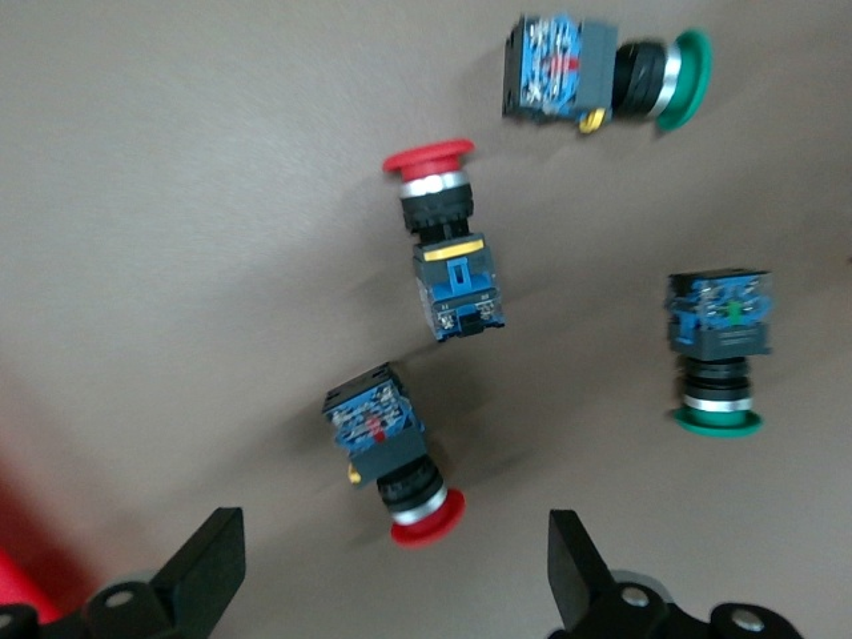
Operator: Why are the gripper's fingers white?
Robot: The gripper's fingers are black, not white.
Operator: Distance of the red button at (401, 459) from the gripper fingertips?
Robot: 60 millimeters.
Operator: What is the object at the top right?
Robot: A green push button switch
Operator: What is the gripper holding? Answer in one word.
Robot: Nothing
